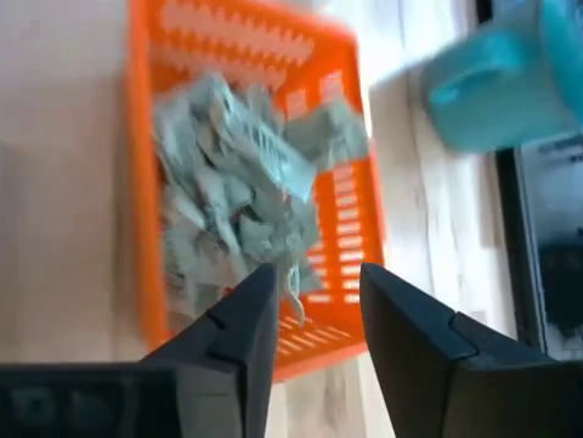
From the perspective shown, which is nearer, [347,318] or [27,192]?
[27,192]

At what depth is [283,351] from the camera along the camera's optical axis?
0.525 ft

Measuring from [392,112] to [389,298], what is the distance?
24.6 centimetres

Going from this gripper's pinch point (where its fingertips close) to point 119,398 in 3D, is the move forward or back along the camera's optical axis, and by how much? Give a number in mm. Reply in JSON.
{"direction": "back", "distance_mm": 73}

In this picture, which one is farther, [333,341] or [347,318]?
[347,318]

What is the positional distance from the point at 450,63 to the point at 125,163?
0.222m

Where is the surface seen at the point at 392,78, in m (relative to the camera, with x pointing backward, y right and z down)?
(-0.309, 0.079, -0.110)

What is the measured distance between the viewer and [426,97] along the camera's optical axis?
0.304 m

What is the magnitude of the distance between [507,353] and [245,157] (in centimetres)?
13.6

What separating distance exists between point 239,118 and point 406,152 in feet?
0.557

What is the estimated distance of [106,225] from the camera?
166 mm

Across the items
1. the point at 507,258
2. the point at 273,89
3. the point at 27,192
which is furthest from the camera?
the point at 507,258

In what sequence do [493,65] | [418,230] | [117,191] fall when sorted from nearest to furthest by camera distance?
[117,191], [493,65], [418,230]

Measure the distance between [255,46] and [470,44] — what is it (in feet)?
0.534

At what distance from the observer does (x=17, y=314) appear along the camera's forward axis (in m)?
0.143

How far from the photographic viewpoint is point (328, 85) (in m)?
0.205

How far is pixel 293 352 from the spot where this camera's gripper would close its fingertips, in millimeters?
61

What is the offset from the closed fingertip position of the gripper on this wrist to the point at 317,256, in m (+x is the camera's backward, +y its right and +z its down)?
(-0.102, 0.004, 0.002)

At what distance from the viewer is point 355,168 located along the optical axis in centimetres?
19.5

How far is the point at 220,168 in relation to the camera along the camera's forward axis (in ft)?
0.578

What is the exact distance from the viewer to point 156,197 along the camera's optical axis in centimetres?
12.7

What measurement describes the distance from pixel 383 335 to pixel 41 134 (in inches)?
5.92

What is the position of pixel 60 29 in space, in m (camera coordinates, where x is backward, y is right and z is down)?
(-0.166, -0.098, -0.080)

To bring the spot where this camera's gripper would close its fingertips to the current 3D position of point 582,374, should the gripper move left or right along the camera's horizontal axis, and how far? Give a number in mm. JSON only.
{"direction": "right", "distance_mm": 17}

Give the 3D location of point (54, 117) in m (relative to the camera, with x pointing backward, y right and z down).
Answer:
(-0.160, -0.097, -0.041)

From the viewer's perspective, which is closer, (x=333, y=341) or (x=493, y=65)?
(x=333, y=341)

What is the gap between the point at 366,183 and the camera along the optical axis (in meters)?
0.192
